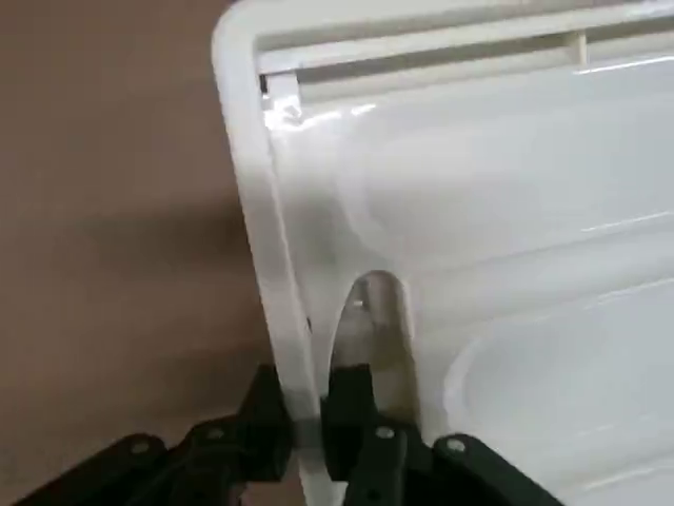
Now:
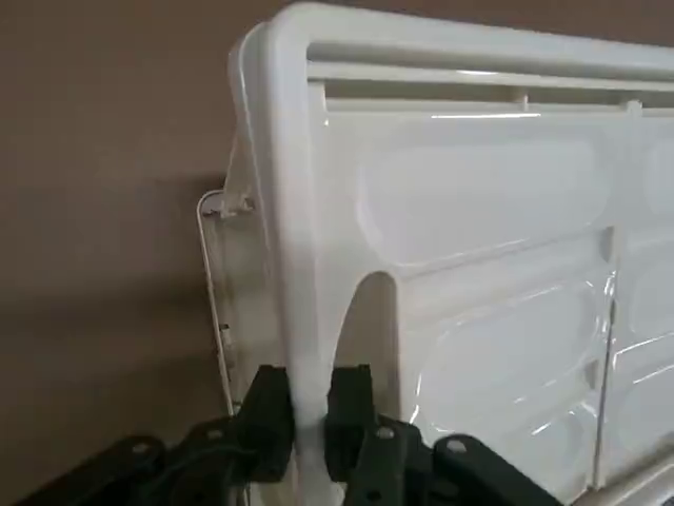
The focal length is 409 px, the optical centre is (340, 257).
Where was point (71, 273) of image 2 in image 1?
[52, 205]
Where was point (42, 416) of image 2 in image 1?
[43, 415]
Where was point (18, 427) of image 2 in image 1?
[15, 426]
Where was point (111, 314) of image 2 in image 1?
[118, 271]
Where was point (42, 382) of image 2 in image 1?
[36, 367]
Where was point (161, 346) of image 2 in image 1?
[199, 323]
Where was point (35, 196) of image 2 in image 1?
out of view
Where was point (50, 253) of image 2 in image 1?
[16, 172]
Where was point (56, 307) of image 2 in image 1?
[38, 258]
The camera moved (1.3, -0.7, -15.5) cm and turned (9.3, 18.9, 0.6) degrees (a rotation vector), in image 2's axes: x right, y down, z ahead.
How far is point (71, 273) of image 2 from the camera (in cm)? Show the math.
In image 1: (52, 205)
Lens distortion: small
Without the rotation = (52, 205) rotated by (-9.3, -18.9, -0.6) degrees = (-220, 270)
Disparity in x = -220 - 71 = -291 px
Pixels from centre = -220 - 340 = -560 px
Depth = (focal length · move right - pixels from centre · move ahead) / disparity = (409 · 1.3 - (-560) · (-15.5)) / (-291) = (531.7 - 8680) / (-291) = -8148.3 / (-291) = 28.0 cm
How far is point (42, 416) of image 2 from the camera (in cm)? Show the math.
In image 1: (43, 415)
Lens distortion: small
Without the rotation = (43, 415) rotated by (-9.3, -18.9, -0.6) degrees = (-298, 597)
Disparity in x = -298 - 42 = -340 px
Pixels from centre = -298 - 340 = -638 px
Depth = (focal length · move right - pixels from centre · move ahead) / disparity = (409 · 1.3 - (-638) · (-15.5)) / (-340) = (531.7 - 9889) / (-340) = -9357.3 / (-340) = 27.5 cm
